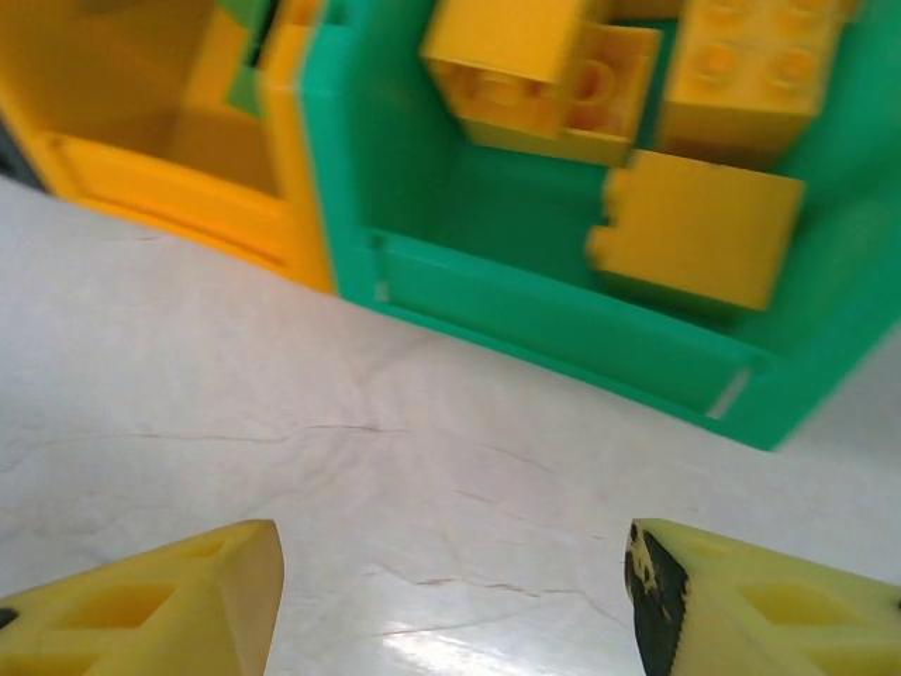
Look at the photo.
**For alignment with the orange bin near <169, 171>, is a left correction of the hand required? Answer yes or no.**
Yes

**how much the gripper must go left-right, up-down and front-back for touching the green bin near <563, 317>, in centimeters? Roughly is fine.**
I'd say 3cm to the right, 2cm up and 6cm forward.

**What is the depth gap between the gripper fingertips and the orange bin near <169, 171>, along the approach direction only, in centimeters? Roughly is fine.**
11cm along the approach axis.

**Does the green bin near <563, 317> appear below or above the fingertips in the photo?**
In the photo, the green bin near <563, 317> is above the fingertips.

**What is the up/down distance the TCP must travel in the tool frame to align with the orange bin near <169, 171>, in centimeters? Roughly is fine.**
Moving 4cm up aligns it.

